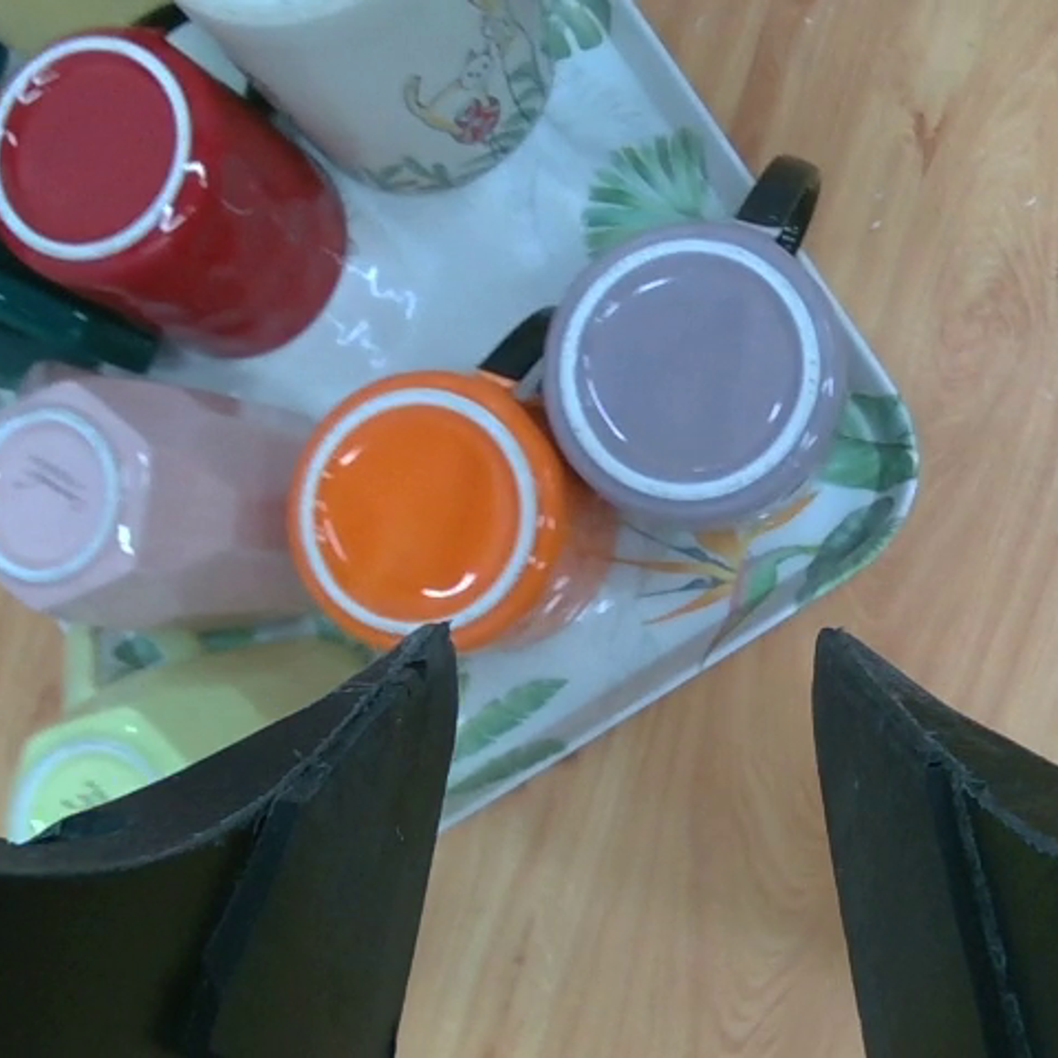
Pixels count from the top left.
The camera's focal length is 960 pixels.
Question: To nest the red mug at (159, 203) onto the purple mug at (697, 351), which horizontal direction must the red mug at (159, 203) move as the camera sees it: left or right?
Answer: Right.

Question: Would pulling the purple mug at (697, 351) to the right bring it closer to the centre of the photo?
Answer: No.

